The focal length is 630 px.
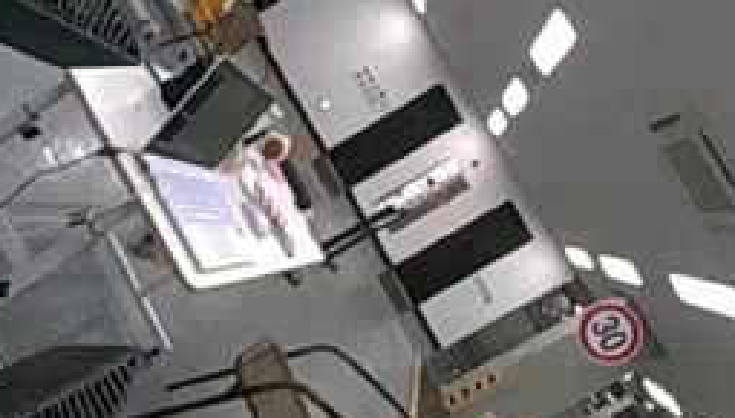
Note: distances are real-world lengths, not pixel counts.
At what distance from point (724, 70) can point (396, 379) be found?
457.5 centimetres

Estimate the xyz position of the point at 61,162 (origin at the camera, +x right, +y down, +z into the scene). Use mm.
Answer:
(-1186, -179, 2393)

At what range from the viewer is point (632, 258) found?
6.843 metres

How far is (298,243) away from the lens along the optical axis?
1.901 meters

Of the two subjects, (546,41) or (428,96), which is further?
(428,96)

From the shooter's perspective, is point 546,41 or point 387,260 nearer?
point 546,41

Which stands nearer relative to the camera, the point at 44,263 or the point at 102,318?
the point at 44,263

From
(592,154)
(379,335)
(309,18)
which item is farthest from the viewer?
(309,18)

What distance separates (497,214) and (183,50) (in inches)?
251.31

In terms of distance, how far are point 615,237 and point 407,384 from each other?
2836 millimetres

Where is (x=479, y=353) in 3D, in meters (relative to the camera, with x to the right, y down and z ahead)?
(1.843, 2.377, 10.373)

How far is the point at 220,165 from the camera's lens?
158.0 cm

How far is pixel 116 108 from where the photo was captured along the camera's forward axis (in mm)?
1167

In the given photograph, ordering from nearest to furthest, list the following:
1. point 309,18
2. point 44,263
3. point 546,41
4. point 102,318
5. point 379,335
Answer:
1. point 44,263
2. point 102,318
3. point 546,41
4. point 379,335
5. point 309,18

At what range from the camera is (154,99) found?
140.5 cm

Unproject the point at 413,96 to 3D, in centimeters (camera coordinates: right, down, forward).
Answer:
(70.9, -175.1, 974.5)

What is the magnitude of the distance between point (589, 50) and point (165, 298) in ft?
12.059

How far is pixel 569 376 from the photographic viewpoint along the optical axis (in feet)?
25.906

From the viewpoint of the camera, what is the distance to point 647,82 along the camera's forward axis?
13.601ft

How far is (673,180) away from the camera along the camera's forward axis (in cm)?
463.5

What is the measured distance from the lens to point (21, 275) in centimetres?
116.4

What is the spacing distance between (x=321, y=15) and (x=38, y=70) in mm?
7374

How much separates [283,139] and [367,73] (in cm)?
778.7
